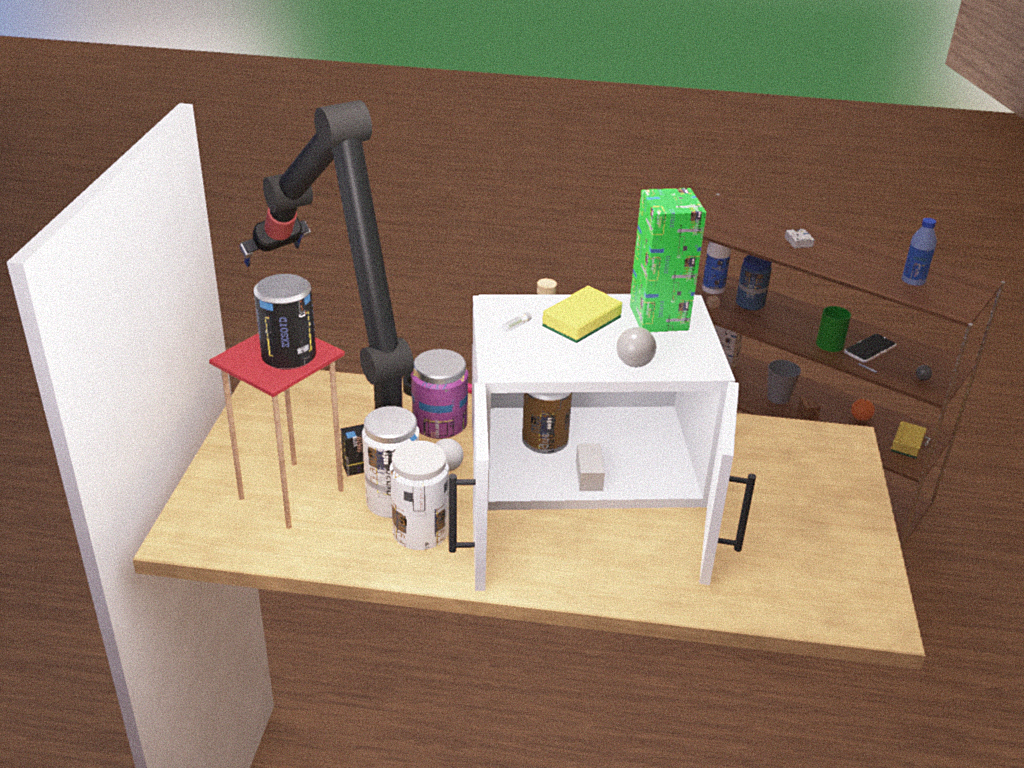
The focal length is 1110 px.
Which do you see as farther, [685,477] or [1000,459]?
[1000,459]

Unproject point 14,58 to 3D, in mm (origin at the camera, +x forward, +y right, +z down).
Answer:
(5973, -2678, -1752)

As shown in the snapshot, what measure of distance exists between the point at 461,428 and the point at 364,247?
0.346 metres

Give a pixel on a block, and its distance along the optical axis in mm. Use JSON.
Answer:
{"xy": [590, 467], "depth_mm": 1644}

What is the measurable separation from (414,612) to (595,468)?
1228 millimetres

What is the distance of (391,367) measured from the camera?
1663 millimetres

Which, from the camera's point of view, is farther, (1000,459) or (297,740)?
(1000,459)

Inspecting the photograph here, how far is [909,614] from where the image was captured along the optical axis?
58.72 inches

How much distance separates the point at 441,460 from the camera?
150.7cm

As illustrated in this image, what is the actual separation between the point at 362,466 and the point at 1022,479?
2319 millimetres

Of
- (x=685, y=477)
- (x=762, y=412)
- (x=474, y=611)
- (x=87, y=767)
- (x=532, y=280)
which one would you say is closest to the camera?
(x=474, y=611)

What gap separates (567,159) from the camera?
507.9cm

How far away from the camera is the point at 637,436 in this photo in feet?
5.813

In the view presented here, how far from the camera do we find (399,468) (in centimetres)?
149.1

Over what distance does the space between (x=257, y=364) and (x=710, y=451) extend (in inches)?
25.59

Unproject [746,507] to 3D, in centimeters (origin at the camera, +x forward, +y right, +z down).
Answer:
(146.4, 30.9, 16.3)

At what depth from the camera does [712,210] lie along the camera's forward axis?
3026 millimetres

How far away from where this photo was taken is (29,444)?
3.230 meters

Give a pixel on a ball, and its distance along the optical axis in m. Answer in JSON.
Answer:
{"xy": [636, 347], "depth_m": 1.514}
